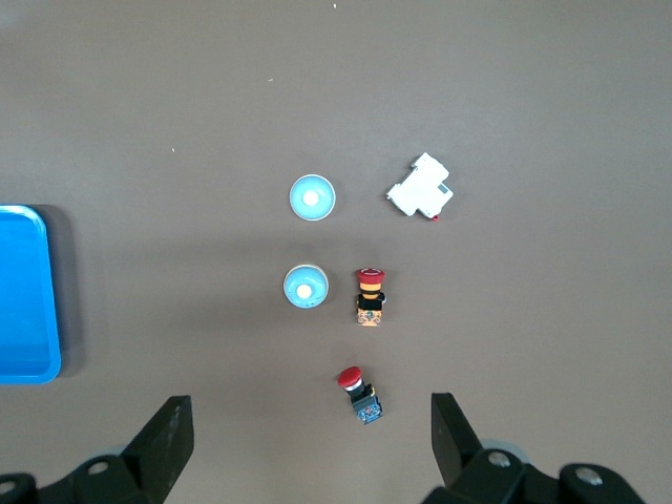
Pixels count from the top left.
The distance between the lens and the point at (129, 295) is 60 centimeters.
The vector from the point at (82, 30) to the point at (444, 362) has a length of 69 centimeters.
The estimated depth of the point at (106, 44) from the camera is 55 centimeters.
Measured in 3D, the distance from the point at (185, 218) to the point at (627, 322) is 66 centimeters.
Along the camera's viewing axis, the point at (444, 362) is 60 centimeters out.
